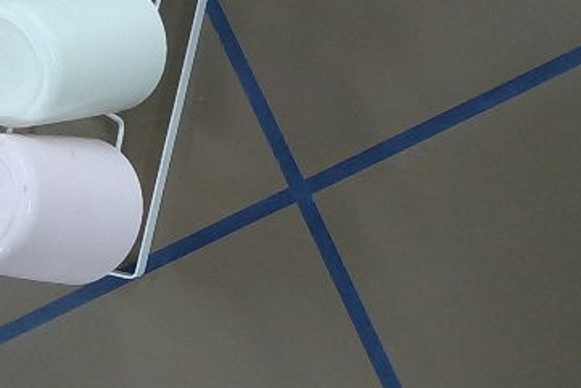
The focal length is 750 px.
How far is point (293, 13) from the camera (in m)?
0.468
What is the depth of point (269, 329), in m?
0.443
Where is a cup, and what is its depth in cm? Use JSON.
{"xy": [23, 206], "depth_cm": 30.7}
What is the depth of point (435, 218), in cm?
43.6
